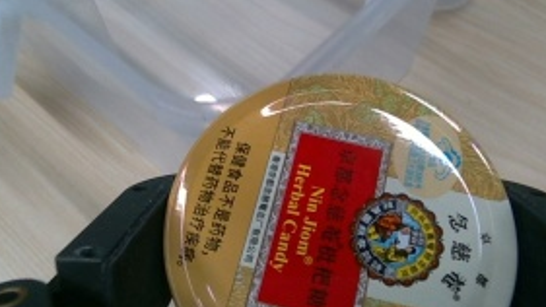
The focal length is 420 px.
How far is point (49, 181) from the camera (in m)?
0.234
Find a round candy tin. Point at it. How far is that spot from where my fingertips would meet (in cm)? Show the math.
Where the fingertips would meet: pixel (322, 193), depth ≈ 11.2 cm
Round candy tin: pixel (342, 232), depth ≈ 7.0 cm
Ahead = object depth - fingertip depth = 7.0 - 11.2 = -4.2 cm
Right of the fingertips ≈ 0.0 cm
Down from the fingertips ≈ 0.4 cm
Total distance = √(ahead² + right² + down²) = √((-4.2)² + 0.0² + 0.4²) = 4.2 cm
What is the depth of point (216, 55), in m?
0.280
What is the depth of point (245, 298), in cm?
6.7
